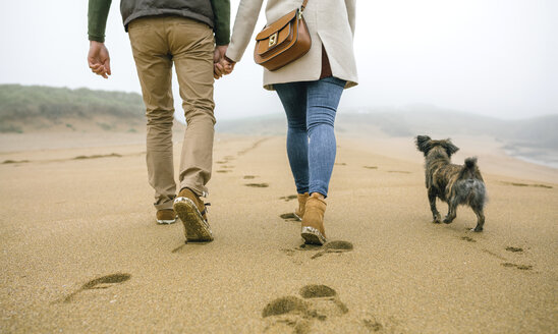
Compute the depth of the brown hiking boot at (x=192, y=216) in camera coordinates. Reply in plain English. Estimated at 172 centimetres.
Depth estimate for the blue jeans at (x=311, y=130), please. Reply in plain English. It's roughly 191 centimetres from the lens.
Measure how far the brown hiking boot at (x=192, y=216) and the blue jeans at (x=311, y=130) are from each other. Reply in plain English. approx 67 centimetres
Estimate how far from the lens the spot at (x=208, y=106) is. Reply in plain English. 194 centimetres, roughly.
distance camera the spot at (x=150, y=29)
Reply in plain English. Depth: 186 centimetres.
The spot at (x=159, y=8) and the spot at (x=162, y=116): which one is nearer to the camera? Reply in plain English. The spot at (x=159, y=8) is the nearer one.
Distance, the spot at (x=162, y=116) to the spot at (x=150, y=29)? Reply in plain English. About 49 centimetres.
